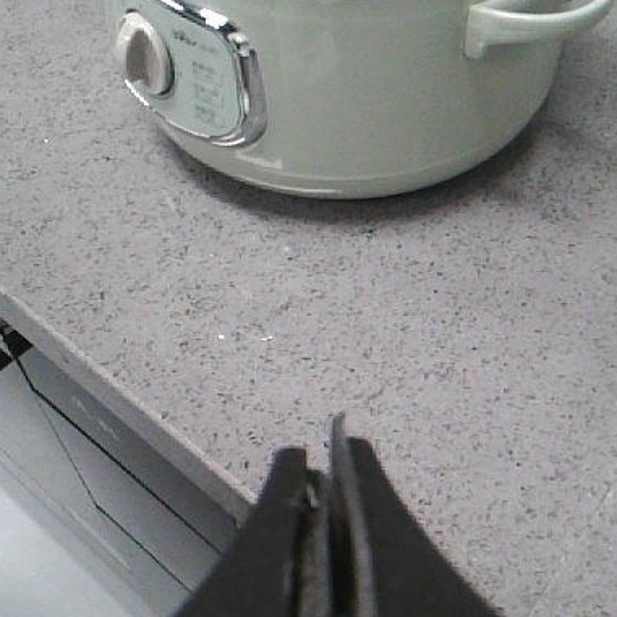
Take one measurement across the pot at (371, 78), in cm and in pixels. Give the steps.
Real size ≈ 21.3 cm
Edges: (117, 57), (557, 57)
Size in the image = 557 - 117 = 440 px
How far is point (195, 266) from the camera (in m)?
0.406
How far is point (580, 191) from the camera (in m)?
0.436
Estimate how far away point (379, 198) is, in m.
0.435
